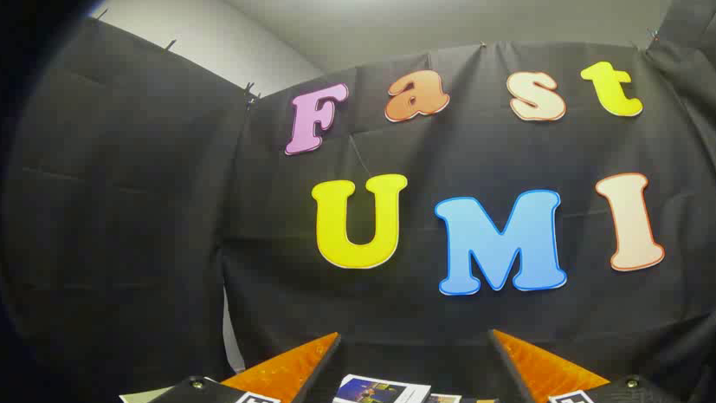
Which is farther from the spot the photo was taken from, the spot at (370, 271) or the spot at (496, 29)? Answer: The spot at (496, 29) is the more distant one.
Need to know how much deeper the spot at (389, 32) is than the spot at (476, 149). Answer: By about 162.7 cm.
How far is the spot at (370, 271) located from the spot at (519, 58)? Answer: I'd say 104.6 cm.
What depth would a depth sensor at the camera report for the spot at (519, 58)? Answer: 82.8 cm.
How far apart, point to point, are the spot at (496, 29) and the spot at (389, 32)? Answer: I get 105.8 cm.
If you measured from the camera, would the spot at (228, 69) or the spot at (407, 298) be closer? Answer: That's the spot at (407, 298).
distance the spot at (228, 69) and the spot at (476, 149) Answer: roughly 217.0 cm
